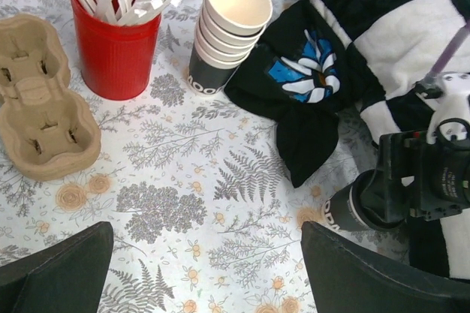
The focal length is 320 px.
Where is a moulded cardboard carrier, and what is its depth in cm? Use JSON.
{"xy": [46, 124], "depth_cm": 42.6}
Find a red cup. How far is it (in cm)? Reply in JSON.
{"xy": [115, 46], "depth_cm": 39.4}
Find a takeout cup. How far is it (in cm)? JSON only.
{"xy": [241, 16], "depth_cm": 40.4}
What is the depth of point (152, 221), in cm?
46.3
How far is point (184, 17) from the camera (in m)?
0.593
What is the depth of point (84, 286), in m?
0.114
